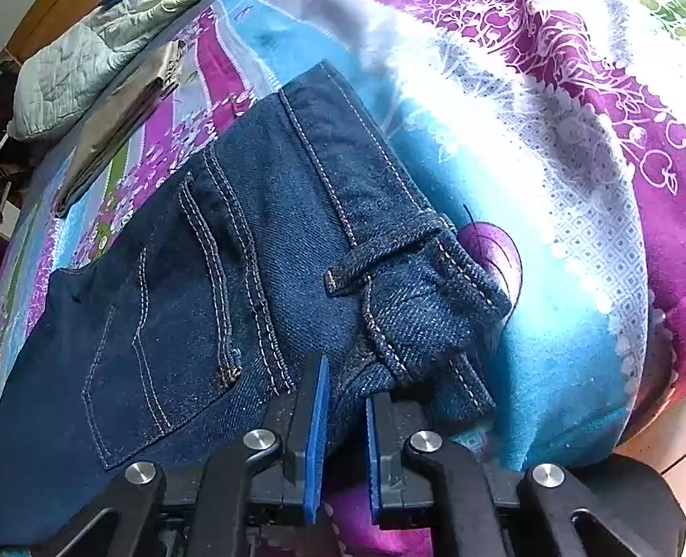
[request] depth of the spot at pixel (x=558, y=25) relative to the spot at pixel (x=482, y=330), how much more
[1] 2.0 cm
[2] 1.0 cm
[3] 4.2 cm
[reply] 3
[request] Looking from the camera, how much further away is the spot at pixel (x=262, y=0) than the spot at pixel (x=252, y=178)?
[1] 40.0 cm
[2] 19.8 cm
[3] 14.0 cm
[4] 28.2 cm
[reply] 4
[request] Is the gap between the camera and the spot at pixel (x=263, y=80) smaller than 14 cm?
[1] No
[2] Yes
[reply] 1
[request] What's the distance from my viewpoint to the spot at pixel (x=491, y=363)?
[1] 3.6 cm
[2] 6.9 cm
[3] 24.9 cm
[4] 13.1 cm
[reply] 4
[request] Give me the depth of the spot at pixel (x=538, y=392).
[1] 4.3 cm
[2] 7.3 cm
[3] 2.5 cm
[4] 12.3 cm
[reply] 4
